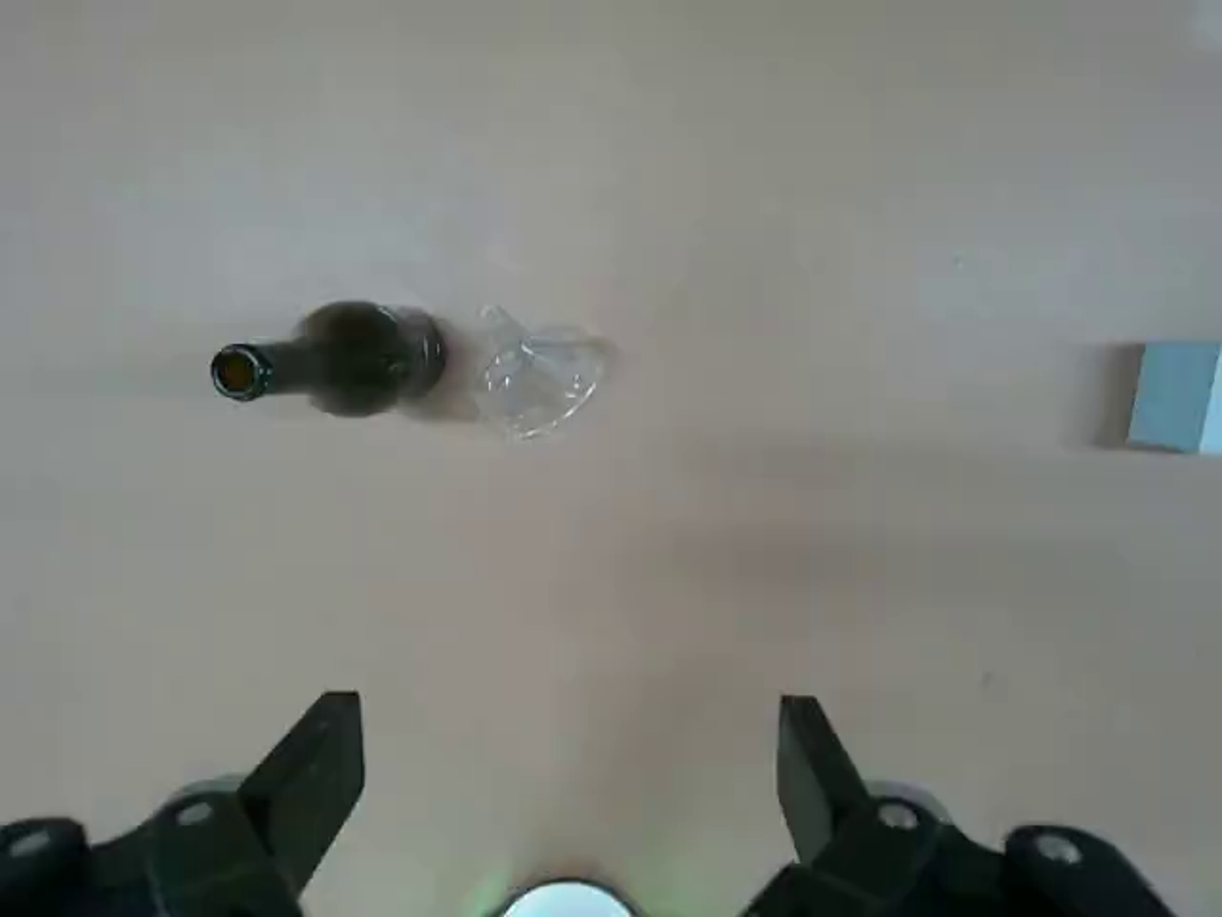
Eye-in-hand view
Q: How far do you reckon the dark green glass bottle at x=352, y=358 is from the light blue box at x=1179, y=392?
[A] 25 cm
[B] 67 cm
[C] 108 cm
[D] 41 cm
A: [B] 67 cm
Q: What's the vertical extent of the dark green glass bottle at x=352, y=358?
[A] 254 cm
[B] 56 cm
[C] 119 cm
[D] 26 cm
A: [D] 26 cm
